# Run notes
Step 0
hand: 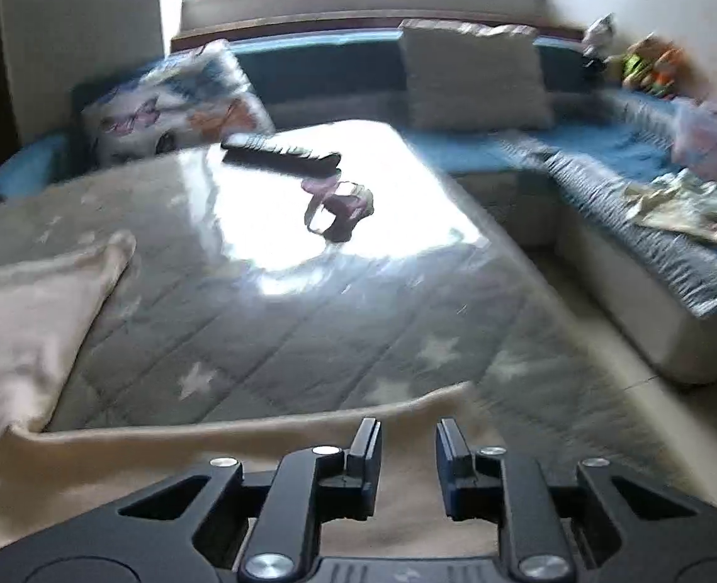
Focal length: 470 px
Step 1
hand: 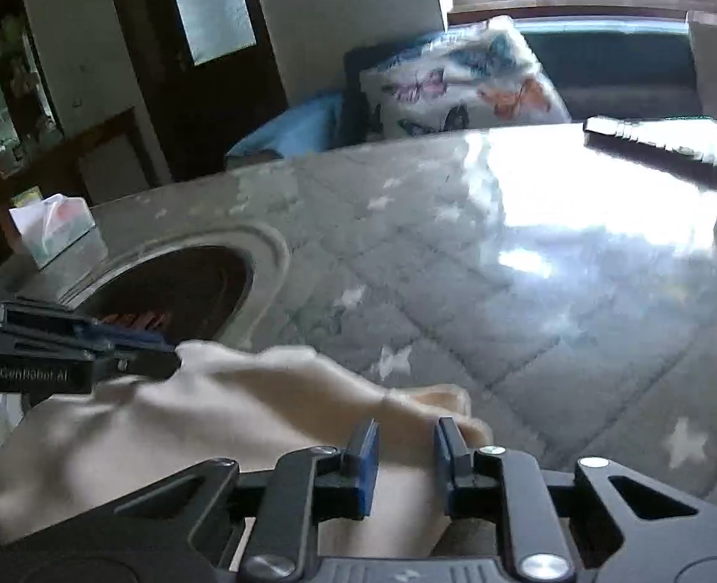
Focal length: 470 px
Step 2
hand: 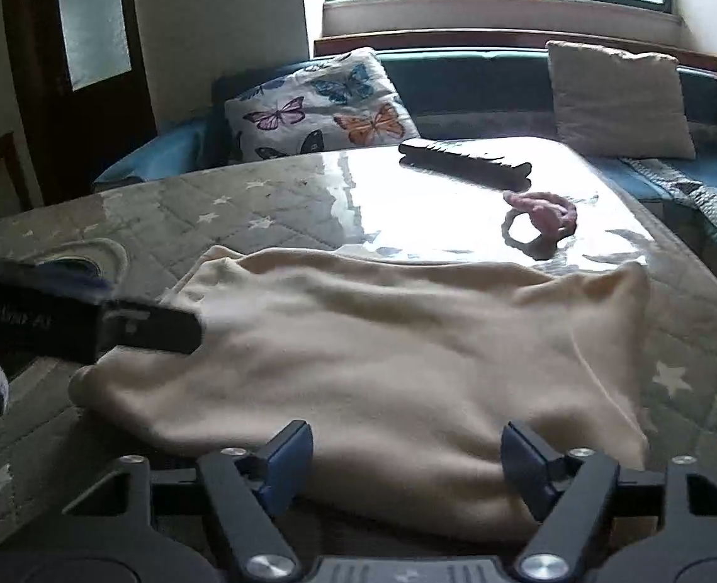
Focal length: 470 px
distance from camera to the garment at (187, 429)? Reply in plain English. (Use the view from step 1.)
The garment at (187, 429) lies at roughly 0.185 m from the camera.

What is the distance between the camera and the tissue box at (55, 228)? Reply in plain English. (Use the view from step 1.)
The photo places the tissue box at (55, 228) at a depth of 0.598 m.

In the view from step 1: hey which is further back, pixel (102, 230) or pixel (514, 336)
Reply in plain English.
Between pixel (514, 336) and pixel (102, 230), the one that lies farther from the camera is pixel (102, 230).

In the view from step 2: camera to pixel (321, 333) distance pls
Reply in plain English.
Looking through the camera, pixel (321, 333) is about 0.230 m away.

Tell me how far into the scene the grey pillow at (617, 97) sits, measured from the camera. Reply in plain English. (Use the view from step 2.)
The grey pillow at (617, 97) sits 1.521 m from the camera.

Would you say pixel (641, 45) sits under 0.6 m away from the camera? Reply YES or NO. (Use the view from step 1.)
NO

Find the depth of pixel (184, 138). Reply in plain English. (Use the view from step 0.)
From where the picture was taken, pixel (184, 138) is about 1.418 m away.

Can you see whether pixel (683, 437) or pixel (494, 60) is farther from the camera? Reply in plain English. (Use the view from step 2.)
Comparing how far pixel (683, 437) and pixel (494, 60) are from the camera, the farther is pixel (494, 60).

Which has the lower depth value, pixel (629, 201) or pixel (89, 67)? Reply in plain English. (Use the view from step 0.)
Comparing pixel (629, 201) and pixel (89, 67), the smaller distance from the camera belongs to pixel (629, 201).

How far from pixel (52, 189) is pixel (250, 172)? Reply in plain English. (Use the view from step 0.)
A string stretched from pixel (250, 172) to pixel (52, 189) would measure 0.308 m.

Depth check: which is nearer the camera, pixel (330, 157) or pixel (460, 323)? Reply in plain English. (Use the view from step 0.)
Comparing pixel (330, 157) and pixel (460, 323), the smaller distance from the camera belongs to pixel (460, 323).

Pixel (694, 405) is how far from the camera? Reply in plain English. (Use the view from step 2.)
The distance between the lens and pixel (694, 405) is 0.179 m.

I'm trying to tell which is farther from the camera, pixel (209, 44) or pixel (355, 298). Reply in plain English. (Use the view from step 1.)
Between pixel (209, 44) and pixel (355, 298), the object deeper in the scene is pixel (209, 44).

